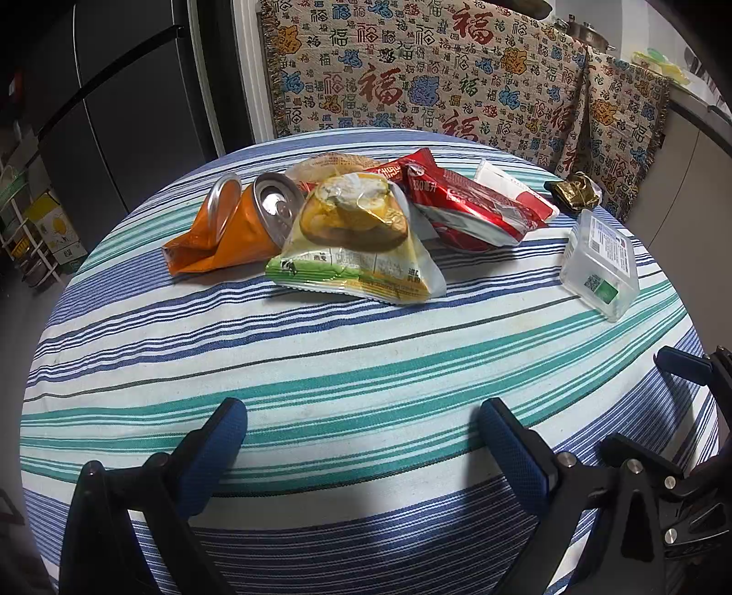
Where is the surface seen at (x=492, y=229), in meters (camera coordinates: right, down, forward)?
(0.063, -0.041, 0.119)

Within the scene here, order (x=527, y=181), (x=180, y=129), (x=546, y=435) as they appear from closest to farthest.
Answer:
(x=546, y=435), (x=527, y=181), (x=180, y=129)

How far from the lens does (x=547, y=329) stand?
5.32 inches

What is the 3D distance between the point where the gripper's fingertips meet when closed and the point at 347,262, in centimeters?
6.2

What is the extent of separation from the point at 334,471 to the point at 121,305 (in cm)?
18.2

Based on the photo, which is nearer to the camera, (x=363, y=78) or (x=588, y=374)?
(x=588, y=374)

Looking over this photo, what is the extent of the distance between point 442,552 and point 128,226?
14.30 inches

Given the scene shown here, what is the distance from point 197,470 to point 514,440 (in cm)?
10.1

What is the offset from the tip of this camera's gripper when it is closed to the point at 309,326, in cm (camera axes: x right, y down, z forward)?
(-2.6, -3.0, 0.7)

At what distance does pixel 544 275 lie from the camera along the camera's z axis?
0.162m

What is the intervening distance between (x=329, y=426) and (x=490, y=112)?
89.7cm

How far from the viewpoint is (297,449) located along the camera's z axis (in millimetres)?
102

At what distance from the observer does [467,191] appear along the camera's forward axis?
0.429ft

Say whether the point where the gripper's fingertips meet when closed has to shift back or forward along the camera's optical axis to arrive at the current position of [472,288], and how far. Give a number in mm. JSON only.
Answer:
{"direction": "forward", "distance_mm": 22}

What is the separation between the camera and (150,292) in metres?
0.154

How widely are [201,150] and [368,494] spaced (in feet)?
2.899

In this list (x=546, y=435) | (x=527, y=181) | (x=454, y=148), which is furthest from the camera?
(x=454, y=148)

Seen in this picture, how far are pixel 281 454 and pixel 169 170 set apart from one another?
0.934 meters

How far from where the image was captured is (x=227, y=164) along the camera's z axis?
27.5 cm

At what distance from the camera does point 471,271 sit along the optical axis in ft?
0.528

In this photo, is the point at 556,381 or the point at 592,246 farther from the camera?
the point at 592,246

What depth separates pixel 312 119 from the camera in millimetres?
633

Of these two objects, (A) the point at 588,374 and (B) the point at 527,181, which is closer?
(A) the point at 588,374

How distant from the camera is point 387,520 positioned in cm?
8.5

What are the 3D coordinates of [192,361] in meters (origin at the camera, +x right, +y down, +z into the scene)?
(-0.086, 0.023, 0.124)

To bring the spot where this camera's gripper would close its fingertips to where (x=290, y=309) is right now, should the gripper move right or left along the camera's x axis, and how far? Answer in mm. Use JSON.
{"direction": "left", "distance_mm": 37}

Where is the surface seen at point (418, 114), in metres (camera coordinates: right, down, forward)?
(0.159, -0.562, 0.625)
